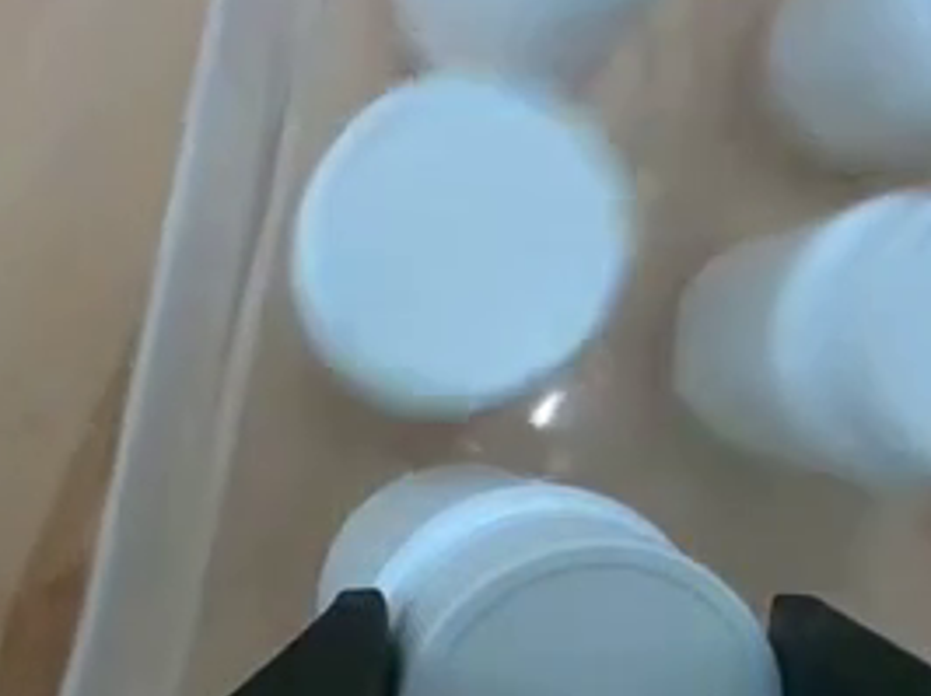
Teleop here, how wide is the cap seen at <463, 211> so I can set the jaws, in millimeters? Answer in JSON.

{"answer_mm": 40}

